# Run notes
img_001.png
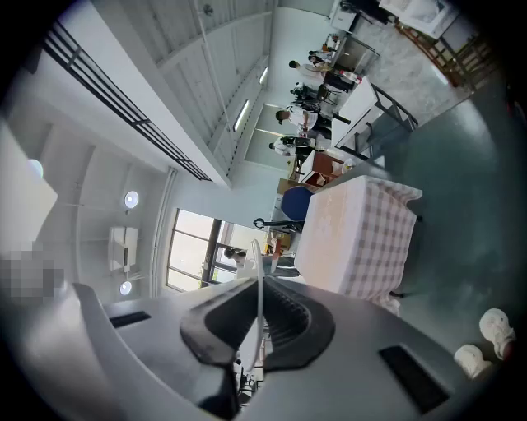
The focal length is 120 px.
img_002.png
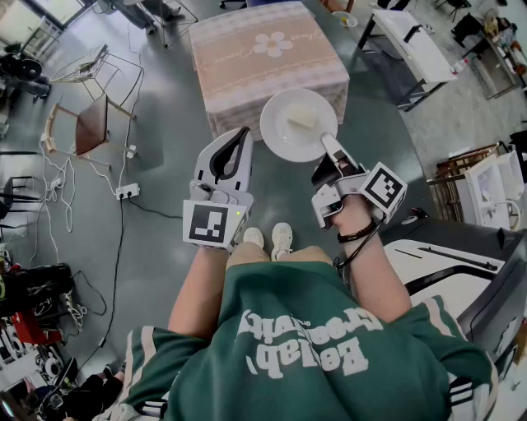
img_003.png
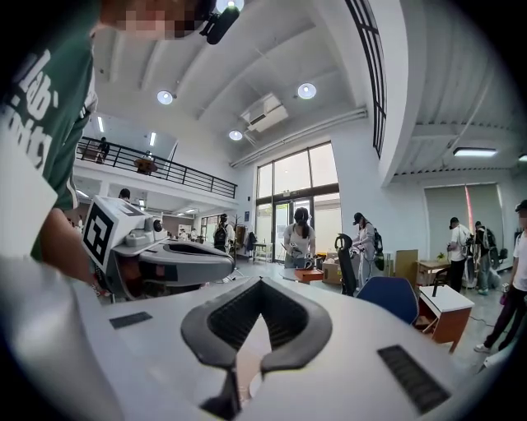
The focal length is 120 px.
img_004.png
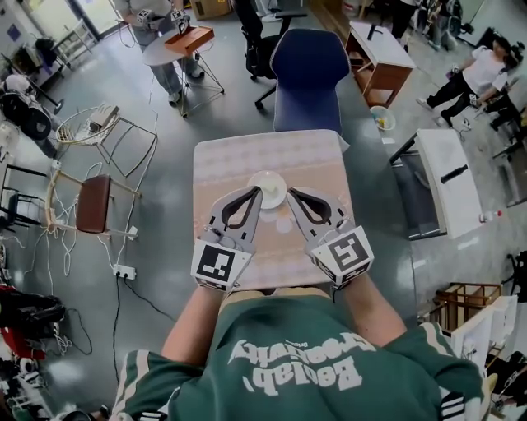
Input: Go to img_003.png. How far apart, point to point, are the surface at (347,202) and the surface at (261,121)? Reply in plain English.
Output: It comes to 3.78 meters.
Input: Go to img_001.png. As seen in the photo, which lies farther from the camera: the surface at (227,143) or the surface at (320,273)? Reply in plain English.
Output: My answer is the surface at (227,143).
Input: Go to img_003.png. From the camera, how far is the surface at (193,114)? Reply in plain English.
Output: 3.57 meters, roughly.
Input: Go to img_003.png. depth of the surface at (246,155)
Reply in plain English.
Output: The camera is 4.87 meters from the surface at (246,155).
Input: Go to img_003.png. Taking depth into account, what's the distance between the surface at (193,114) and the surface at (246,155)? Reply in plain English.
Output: 2.70 meters or so.
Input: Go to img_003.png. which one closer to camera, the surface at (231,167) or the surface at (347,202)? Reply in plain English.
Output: Closer: the surface at (347,202)
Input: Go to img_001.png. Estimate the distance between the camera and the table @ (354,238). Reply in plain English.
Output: 0.42 meters or so.
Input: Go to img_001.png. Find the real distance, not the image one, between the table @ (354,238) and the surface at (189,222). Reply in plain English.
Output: ~4.99 meters
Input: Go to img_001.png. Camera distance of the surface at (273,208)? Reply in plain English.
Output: The depth is 3.90 meters.
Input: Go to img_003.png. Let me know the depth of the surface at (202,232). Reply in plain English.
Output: I'd say 5.73 meters.
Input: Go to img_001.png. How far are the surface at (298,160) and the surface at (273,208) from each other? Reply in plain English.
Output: Close to 1.75 meters.
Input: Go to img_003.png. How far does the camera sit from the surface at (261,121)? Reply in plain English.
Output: 3.70 meters, roughly.
